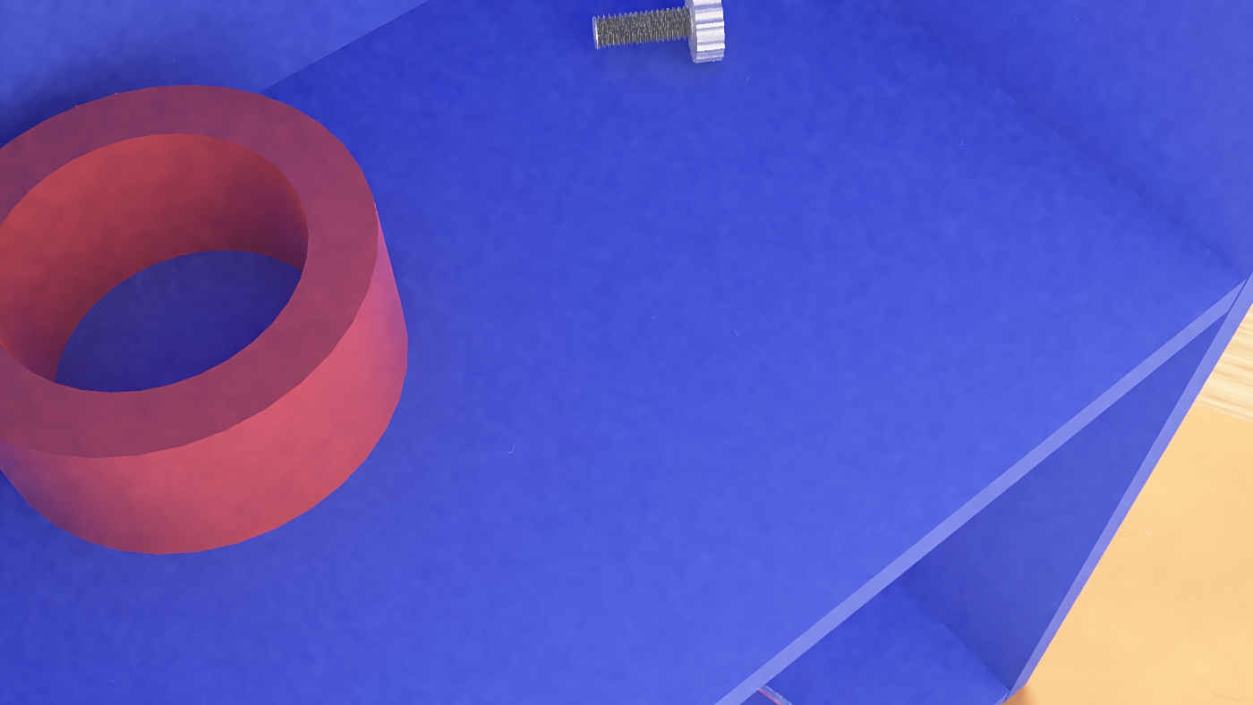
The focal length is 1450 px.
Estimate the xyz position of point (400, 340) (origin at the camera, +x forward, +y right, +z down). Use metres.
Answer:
(0.370, -0.058, -0.003)

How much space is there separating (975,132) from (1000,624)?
28.0 cm

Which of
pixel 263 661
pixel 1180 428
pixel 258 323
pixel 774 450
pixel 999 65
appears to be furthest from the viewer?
pixel 1180 428

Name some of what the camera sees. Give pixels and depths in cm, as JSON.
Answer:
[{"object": "bolt", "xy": [669, 26], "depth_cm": 42.6}]

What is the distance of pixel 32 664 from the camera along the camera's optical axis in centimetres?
33.6

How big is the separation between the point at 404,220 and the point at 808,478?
5.35 inches

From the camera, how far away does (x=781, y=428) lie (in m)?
0.367

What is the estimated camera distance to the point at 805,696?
654 mm

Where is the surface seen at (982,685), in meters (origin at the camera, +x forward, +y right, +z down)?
(0.655, 0.161, 0.151)

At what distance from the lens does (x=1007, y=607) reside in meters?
0.610

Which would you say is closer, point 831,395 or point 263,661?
point 263,661

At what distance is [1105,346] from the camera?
0.378 m

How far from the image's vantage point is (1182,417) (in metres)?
0.466

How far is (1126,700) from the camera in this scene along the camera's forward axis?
66.6cm

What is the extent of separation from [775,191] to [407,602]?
155mm

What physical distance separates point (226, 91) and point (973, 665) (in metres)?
0.444

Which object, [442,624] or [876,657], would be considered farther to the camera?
[876,657]

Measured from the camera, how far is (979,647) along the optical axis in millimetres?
654
